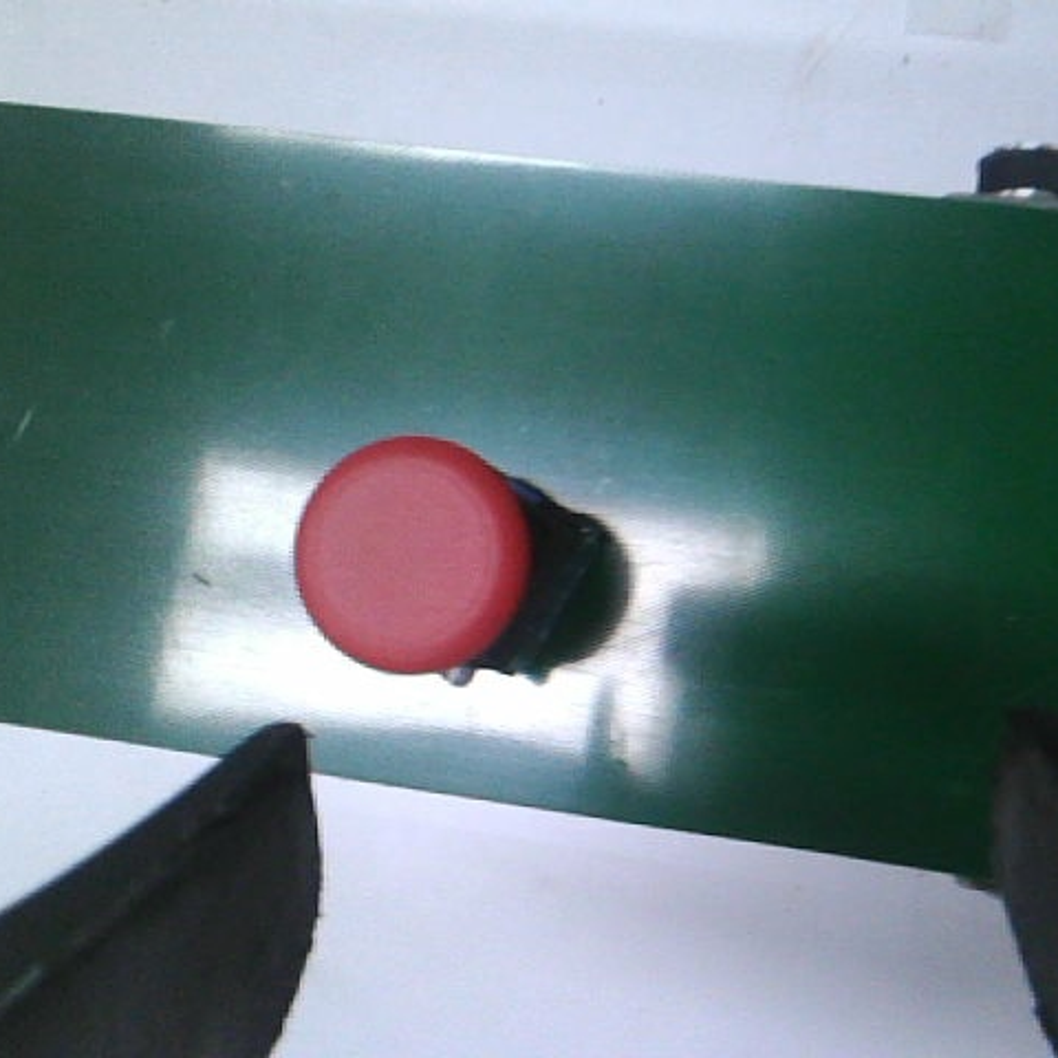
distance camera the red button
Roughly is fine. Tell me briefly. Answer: Maybe 146 millimeters.
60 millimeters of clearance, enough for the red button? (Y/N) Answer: Y
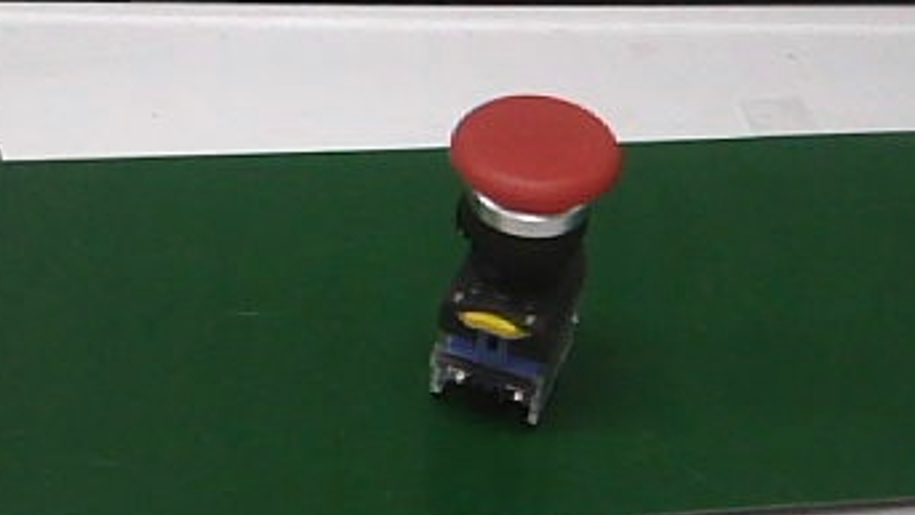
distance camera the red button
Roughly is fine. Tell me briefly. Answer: Maybe 285 millimeters.
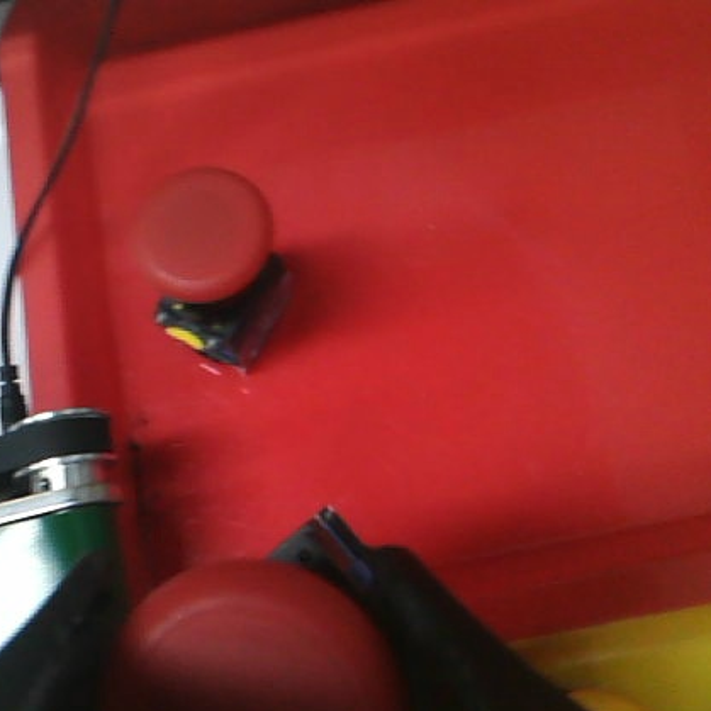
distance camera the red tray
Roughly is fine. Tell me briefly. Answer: Maybe 280 millimeters.
